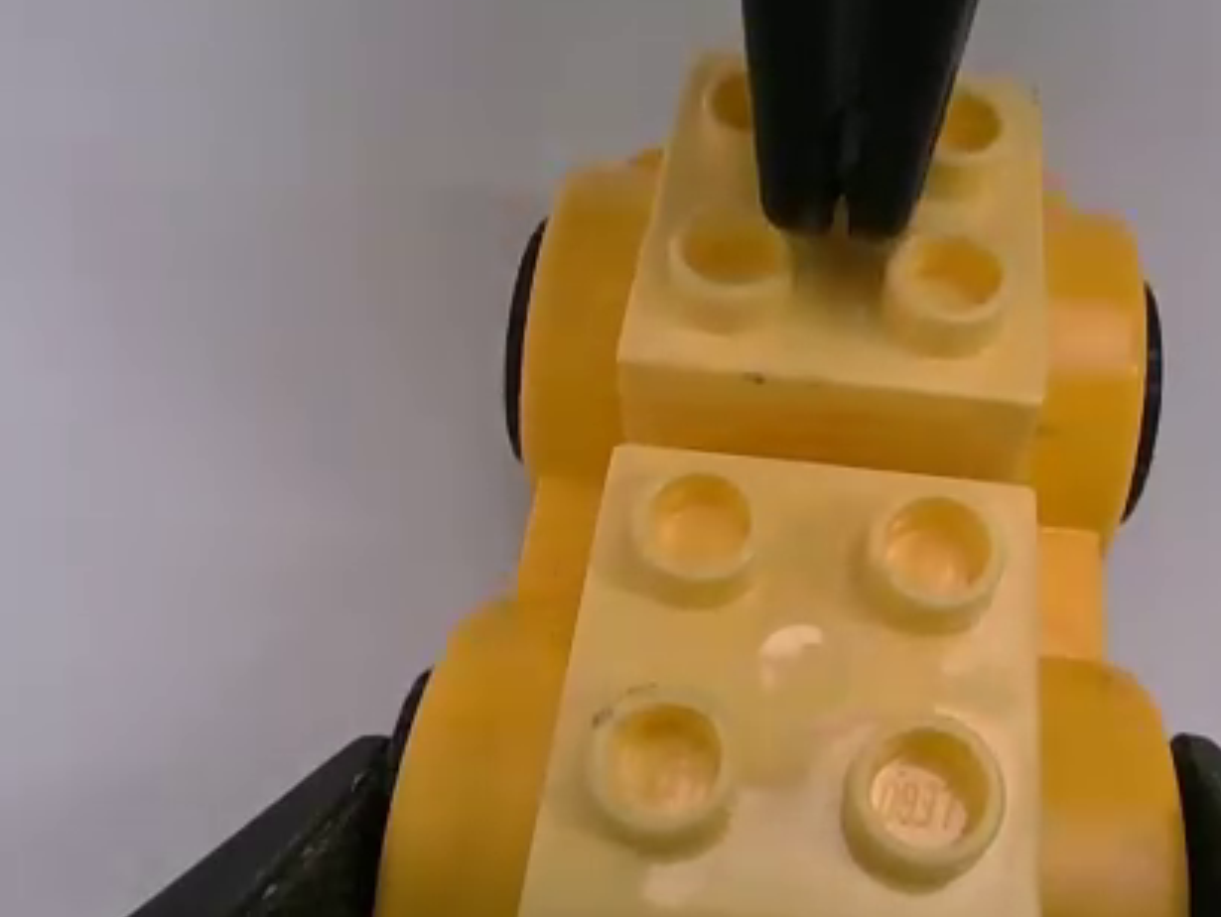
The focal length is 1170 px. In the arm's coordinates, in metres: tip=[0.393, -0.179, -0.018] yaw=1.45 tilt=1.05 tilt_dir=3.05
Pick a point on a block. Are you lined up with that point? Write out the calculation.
Block: at (781, 888)
Where the gripper would land if lowered straight down: (764, 808)
Error right in the image ≈ 0.002 m
Error up in the image ≈ -0.011 m
Image right, in the arm's axes = (cos(yaw), sin(yaw)) = (cos(1.45), sin(1.45)) = (0.121, 0.993)
Image up, in the arm's axes = (-sin(yaw), cos(yaw)) = (-0.993, 0.121)
Move = error right * image right + error up * image up = 0.002 * (0.121, 0.993) + (-0.011) * (-0.993, 0.121) = (0.011, 0.001) m
Goal = tip + move = (0.393, -0.179) + (0.011, 0.001) = (0.404, -0.178) m
Distance to move = sqrt(0.011^2 + 0.001^2) = 0.011 m
Lined up (within 0.02 m)? 0.011 < 0.02, so yes
